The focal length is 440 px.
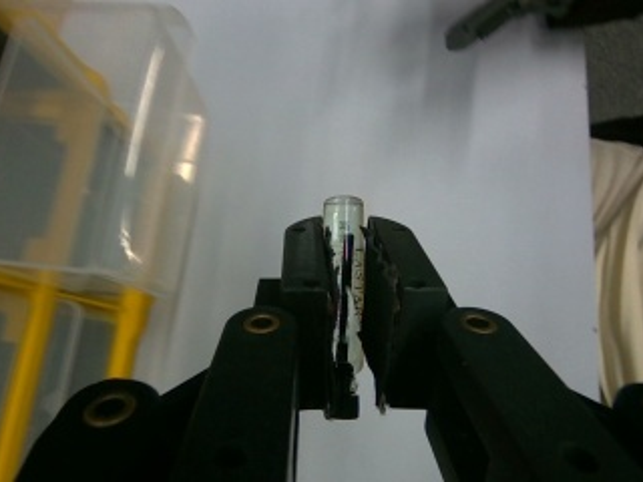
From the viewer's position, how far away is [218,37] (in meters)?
0.42

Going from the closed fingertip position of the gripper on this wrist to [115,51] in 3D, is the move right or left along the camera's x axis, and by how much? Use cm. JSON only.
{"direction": "left", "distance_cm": 10.6}

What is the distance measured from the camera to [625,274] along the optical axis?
354mm

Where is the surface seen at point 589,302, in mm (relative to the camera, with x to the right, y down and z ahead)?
(195, 45, 324)

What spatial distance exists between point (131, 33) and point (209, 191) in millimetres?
185

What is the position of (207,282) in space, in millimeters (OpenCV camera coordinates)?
(-93, 34, 352)

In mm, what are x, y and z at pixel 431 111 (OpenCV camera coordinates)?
(93, -110, 375)

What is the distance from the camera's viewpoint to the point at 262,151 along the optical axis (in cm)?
37.9

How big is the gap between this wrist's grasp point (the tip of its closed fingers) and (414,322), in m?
0.04

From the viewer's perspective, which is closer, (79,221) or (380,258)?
(380,258)

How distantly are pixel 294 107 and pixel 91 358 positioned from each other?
259 mm

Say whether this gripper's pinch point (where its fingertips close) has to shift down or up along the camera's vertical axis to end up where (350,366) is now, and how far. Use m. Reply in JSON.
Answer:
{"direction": "down", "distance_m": 0.018}

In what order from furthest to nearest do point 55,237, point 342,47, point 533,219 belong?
point 342,47 → point 533,219 → point 55,237

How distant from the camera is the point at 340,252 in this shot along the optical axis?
0.09 meters

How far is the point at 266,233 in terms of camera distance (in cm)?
35.9

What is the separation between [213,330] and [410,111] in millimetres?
246

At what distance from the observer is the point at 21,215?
0.21 metres

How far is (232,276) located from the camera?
13.86 inches

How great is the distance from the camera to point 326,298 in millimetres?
77

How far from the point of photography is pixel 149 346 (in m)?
0.34

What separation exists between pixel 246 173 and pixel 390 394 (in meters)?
0.32

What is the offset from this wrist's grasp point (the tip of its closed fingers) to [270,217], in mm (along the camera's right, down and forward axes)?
(-48, -27, 249)

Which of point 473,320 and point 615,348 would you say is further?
point 615,348

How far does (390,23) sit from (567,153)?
0.19m

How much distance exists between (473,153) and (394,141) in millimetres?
64

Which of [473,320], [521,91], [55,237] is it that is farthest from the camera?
[521,91]
